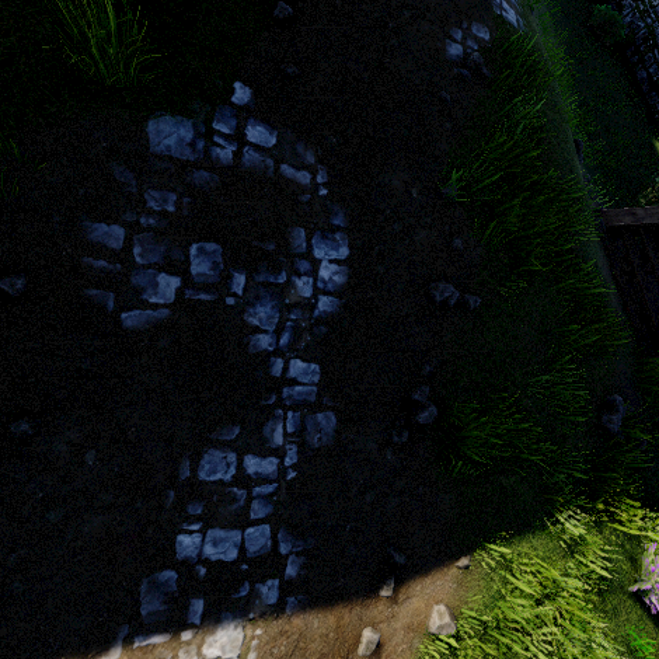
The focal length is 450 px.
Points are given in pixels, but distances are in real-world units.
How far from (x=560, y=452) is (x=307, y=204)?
4.26 metres

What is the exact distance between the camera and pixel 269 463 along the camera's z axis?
4.45 metres

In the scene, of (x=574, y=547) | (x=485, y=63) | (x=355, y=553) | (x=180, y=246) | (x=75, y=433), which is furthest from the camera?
(x=485, y=63)

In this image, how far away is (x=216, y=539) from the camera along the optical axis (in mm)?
4252

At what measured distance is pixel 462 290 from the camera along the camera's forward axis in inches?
198

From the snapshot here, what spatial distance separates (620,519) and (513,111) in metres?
5.55

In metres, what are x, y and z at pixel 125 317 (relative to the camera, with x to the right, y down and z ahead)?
(-1.75, -0.12, 4.10)

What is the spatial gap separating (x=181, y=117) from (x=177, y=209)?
0.89 metres

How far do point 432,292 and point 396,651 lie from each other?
12.3ft

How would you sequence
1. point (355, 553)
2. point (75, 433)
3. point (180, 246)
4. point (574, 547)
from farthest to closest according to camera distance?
point (574, 547) > point (355, 553) > point (180, 246) > point (75, 433)

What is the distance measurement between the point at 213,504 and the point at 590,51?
19717mm

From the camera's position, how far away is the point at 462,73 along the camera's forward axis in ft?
18.3

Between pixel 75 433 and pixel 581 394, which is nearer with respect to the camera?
pixel 75 433

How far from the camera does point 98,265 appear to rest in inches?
160

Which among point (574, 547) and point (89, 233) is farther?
point (574, 547)

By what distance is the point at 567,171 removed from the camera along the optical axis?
6.43 metres

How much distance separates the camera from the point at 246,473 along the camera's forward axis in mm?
4373

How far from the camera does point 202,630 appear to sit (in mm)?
4098

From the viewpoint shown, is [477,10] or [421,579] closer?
[421,579]

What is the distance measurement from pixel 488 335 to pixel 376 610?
10.4ft

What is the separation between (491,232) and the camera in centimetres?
526

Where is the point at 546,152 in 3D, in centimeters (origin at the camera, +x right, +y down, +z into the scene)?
(289, -237, 562)

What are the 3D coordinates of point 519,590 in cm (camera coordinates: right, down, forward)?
(210, 286, 484)
